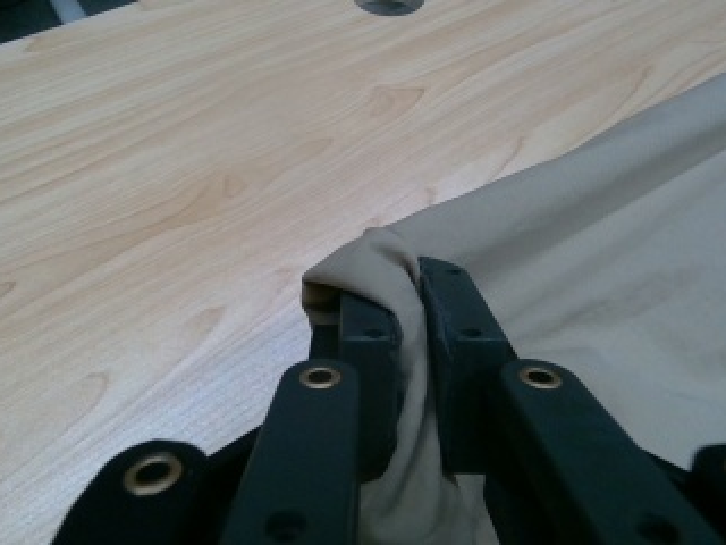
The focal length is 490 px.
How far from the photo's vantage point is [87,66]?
285 millimetres

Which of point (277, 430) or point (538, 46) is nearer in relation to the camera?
point (277, 430)

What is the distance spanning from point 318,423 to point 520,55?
307 mm

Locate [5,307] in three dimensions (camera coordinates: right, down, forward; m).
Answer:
(-0.151, 0.015, 0.202)

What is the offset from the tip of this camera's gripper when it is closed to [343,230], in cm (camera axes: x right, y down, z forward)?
(-1.7, -2.6, 11.8)

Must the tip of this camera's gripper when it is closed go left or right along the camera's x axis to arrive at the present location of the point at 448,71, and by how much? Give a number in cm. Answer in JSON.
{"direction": "right", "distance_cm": 4.3}

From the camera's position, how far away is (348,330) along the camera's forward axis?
83mm

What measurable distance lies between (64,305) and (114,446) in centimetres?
6.7

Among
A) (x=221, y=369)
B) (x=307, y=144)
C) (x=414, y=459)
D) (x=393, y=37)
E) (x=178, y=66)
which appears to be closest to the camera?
(x=414, y=459)

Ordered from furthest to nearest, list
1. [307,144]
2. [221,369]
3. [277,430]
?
[307,144], [221,369], [277,430]

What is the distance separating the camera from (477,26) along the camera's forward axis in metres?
0.322

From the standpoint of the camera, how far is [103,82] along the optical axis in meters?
0.277

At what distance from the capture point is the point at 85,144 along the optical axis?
25.2 centimetres

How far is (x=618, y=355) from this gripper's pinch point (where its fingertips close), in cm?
8.3

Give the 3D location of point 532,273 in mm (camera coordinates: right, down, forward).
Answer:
(49, 0, 145)

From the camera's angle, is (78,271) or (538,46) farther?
(538,46)

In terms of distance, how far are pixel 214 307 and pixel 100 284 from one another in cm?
5.2

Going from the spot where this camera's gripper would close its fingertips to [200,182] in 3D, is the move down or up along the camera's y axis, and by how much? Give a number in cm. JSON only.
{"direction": "up", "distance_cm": 5.1}

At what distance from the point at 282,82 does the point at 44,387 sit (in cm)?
19.9

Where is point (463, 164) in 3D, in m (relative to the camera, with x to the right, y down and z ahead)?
(0.052, -0.056, 0.256)

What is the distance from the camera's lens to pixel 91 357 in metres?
0.192

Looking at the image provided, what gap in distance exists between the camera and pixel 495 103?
0.282 metres

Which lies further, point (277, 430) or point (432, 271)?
point (432, 271)

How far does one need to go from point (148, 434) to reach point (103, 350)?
0.041 m

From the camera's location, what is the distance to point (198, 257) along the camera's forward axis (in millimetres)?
219

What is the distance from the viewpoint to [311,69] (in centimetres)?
29.2

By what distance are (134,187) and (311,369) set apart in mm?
202
